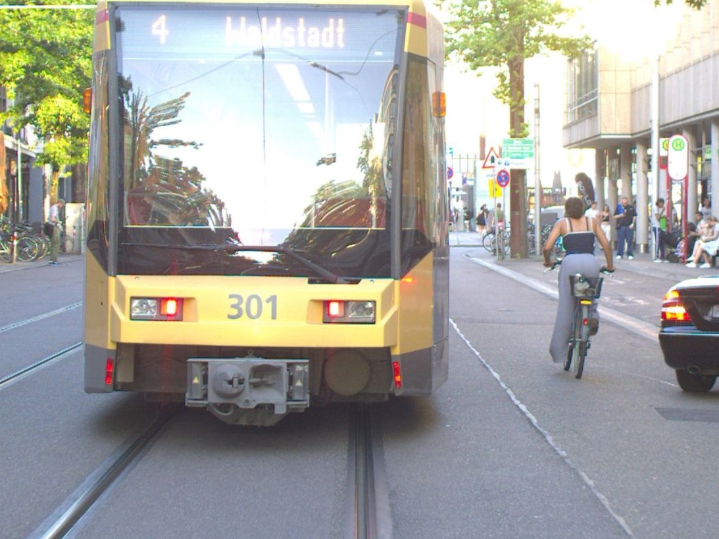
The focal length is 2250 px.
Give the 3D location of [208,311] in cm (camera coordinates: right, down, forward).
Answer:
(-92, 26, 1371)

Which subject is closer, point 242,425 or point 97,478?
point 97,478

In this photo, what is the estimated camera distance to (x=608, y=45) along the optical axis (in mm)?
71171

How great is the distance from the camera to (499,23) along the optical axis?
234ft

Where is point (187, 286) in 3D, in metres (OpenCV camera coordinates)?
(-1.06, 0.11, 13.82)

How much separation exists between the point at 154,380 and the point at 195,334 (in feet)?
4.03

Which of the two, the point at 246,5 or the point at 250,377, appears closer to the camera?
the point at 250,377

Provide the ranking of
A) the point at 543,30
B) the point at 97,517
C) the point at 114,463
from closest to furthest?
the point at 97,517 < the point at 114,463 < the point at 543,30

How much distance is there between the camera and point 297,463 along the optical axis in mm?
13465

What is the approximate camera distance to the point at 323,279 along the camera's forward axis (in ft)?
45.7

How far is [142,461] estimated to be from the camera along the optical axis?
13.5 meters

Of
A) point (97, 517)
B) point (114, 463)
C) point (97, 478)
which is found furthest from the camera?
point (114, 463)

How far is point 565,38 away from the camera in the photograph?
235ft

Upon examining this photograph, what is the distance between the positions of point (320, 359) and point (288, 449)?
61 centimetres

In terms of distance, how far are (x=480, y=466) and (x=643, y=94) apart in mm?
61438

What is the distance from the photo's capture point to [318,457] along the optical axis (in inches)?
550

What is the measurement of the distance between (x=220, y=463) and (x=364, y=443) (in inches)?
54.8

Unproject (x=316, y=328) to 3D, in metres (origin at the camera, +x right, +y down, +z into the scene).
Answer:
(-0.26, 0.36, 13.70)

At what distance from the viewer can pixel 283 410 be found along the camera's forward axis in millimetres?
13457

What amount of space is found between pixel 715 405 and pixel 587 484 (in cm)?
627

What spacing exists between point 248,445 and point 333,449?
59 cm

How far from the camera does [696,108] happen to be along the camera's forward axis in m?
63.4

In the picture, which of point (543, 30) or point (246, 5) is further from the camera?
point (543, 30)
